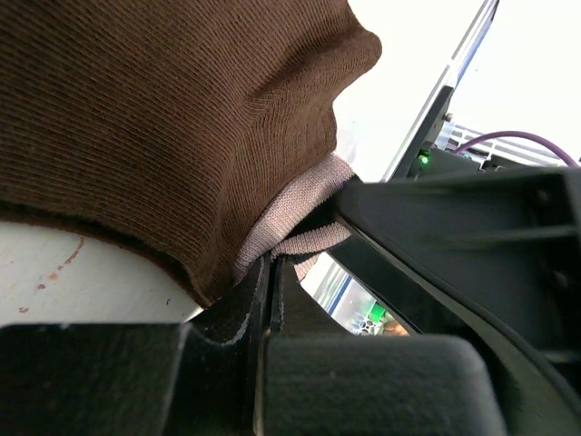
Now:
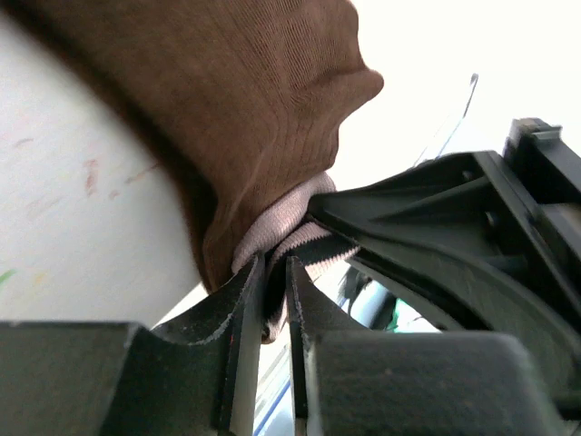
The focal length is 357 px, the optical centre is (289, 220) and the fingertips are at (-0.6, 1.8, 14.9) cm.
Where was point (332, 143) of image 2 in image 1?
[325, 127]
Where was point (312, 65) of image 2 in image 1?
[277, 53]
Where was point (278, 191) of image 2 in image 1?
[265, 197]
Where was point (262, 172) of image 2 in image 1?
[233, 195]
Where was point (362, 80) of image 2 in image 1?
[348, 56]
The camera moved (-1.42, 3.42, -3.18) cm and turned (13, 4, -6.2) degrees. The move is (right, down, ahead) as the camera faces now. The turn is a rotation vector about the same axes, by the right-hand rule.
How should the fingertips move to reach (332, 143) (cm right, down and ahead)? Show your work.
In image 1: (325, 127)
Lens distortion: small
With the camera's turn undone = (325, 127) rotated by (-13, -4, 6.2) degrees = (304, 213)
Shift in y = 213 - 143 = 70 px
Pixels from centre = 213 - 220 = -7 px
Depth = (focal length · move down - pixels from centre · move ahead) / shift = (357 · 3.42 - (-7) · (-3.18)) / 70 = (1220.94 - 22.26) / 70 = 1198.68 / 70 = 17.1 cm
Right of the camera = (x - centre x) · depth / focal length = (332 - 289) · 17.1 / 357 = 2.1 cm
Down from the camera = (y - centre y) · depth / focal length = (143 - 220) · 17.1 / 357 = -3.7 cm
From the fingertips = (right, down, depth) - fingertips = (2.1, -3.7, 17.1) - (-0.6, 1.8, 14.9) = (2.7, -5.5, 2.2) cm
Between the fingers? no
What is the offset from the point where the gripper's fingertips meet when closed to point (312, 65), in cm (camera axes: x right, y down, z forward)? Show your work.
In image 1: (277, 53)
Lens distortion: small
With the camera's turn undone = (277, 53) rotated by (-13, -4, 6.2) degrees = (266, 142)
Shift in y = 142 - 65 = 77 px
Pixels from centre = 142 - 220 = -78 px
Depth = (focal length · move down - pixels from centre · move ahead) / shift = (357 · 3.42 - (-78) · (-3.18)) / 77 = (1220.94 - 248.04) / 77 = 972.9 / 77 = 12.6 cm
Right of the camera = (x - centre x) · depth / focal length = (312 - 289) · 12.6 / 357 = 0.8 cm
Down from the camera = (y - centre y) · depth / focal length = (65 - 220) · 12.6 / 357 = -5.5 cm
From the fingertips = (right, down, depth) - fingertips = (0.8, -5.5, 12.6) - (-0.6, 1.8, 14.9) = (1.4, -7.3, -2.3) cm
Between the fingers? no
